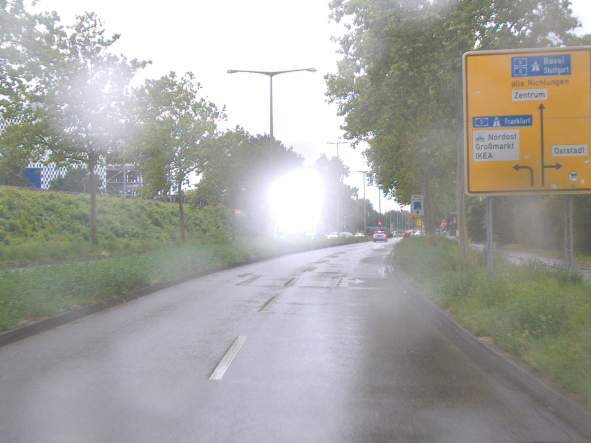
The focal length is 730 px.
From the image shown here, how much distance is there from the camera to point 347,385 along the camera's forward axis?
717cm

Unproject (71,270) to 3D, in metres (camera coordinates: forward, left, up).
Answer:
(13.43, 4.11, -0.87)

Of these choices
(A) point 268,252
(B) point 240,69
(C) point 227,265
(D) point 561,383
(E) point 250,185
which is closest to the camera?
(D) point 561,383

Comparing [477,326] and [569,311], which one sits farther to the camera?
[477,326]

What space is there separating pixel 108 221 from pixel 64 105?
41.2m

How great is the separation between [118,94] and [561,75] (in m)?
27.7

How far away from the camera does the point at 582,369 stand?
660cm

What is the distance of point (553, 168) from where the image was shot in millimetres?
16108

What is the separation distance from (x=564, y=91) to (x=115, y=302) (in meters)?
10.6

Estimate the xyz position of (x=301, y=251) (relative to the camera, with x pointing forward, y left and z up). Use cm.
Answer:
(4575, -38, -178)

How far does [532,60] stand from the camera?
16.2 metres

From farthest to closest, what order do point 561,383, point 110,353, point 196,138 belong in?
point 196,138
point 110,353
point 561,383

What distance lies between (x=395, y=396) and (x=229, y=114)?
4035cm

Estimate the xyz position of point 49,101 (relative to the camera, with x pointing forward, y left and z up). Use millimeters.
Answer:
(35262, 11843, 5509)

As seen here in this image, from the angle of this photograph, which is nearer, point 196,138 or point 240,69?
point 240,69

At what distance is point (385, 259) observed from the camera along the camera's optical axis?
16.7 m

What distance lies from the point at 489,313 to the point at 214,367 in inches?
152

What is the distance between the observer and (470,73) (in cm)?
1642

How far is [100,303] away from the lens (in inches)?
514

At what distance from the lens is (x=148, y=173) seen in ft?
171

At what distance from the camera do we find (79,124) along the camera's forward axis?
3705 centimetres

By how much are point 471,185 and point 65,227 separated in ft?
181

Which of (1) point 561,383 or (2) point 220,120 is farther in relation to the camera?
(2) point 220,120
